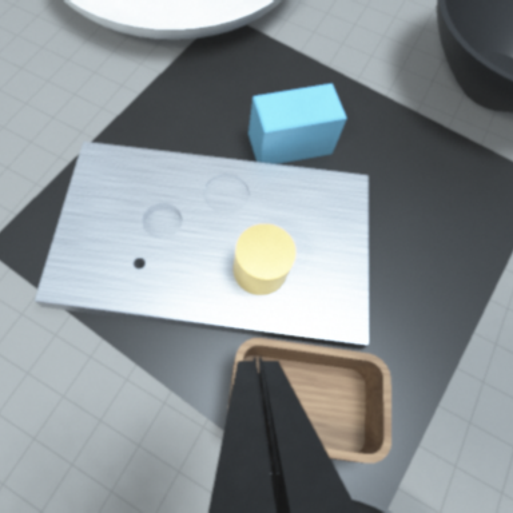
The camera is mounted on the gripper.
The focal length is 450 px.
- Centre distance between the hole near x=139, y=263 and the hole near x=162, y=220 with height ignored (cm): 3.2
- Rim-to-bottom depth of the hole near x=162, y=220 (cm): 0.9
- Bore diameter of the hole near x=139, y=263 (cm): 0.8
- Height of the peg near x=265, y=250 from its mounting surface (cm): 2.9
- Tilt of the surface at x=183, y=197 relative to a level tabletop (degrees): 0
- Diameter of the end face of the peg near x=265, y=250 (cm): 3.3
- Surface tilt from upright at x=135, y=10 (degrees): 88
